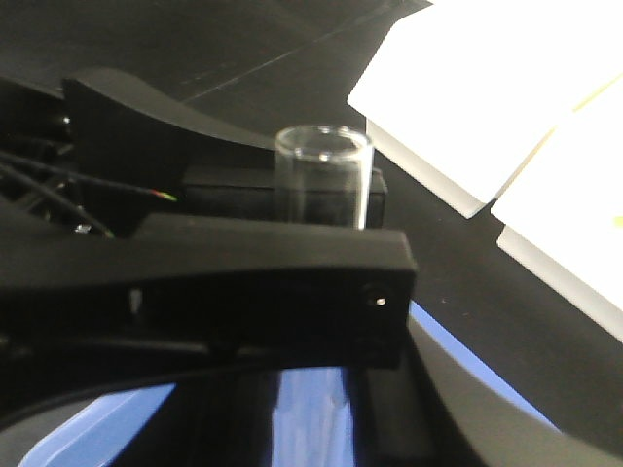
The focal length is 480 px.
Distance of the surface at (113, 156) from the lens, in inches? 5.1 in.
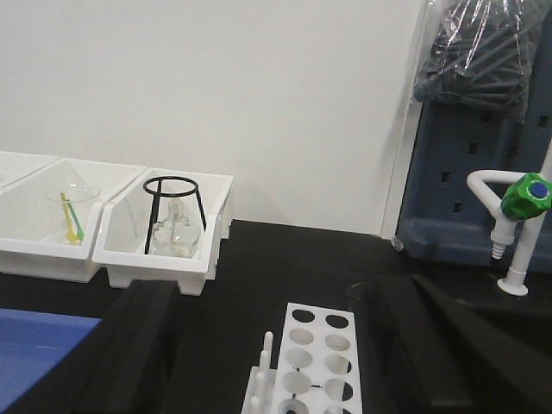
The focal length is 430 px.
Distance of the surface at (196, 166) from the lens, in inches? 32.3 in.
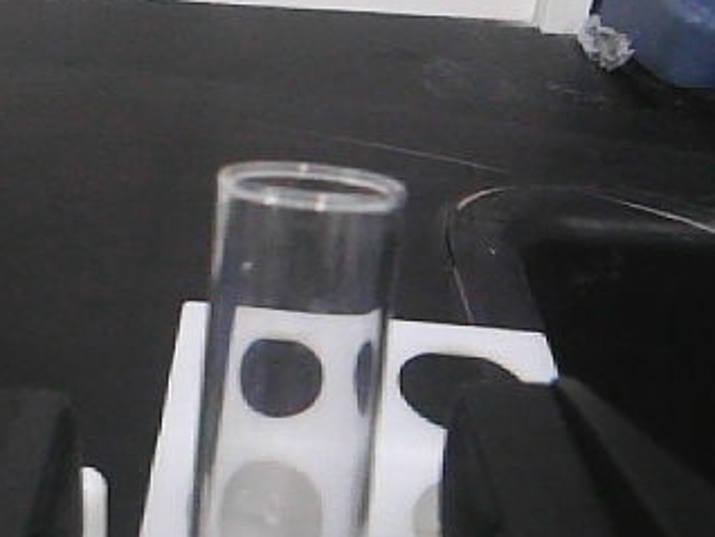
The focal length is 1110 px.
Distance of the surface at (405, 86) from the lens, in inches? 20.6 in.
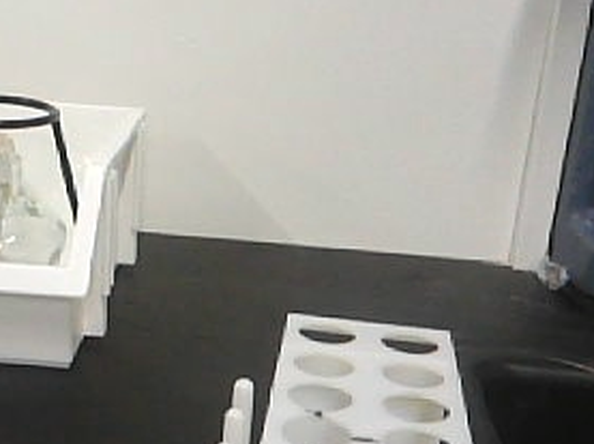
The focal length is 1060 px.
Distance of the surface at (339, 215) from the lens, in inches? 33.5 in.
